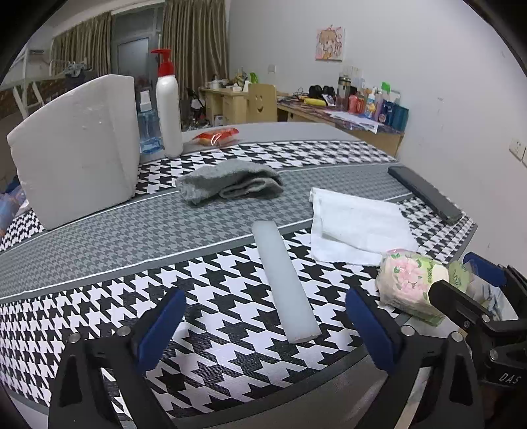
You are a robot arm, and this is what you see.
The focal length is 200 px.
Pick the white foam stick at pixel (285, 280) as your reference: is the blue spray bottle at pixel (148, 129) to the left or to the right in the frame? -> Left
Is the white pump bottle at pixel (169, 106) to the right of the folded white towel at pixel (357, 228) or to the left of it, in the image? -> Left
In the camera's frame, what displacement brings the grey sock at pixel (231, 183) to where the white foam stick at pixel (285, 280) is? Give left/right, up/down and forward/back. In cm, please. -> Right by 5.2 cm, down by 8.7 cm, back by 7.8 cm
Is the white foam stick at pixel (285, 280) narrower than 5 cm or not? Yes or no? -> Yes
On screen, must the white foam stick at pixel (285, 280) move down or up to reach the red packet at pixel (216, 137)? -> Up
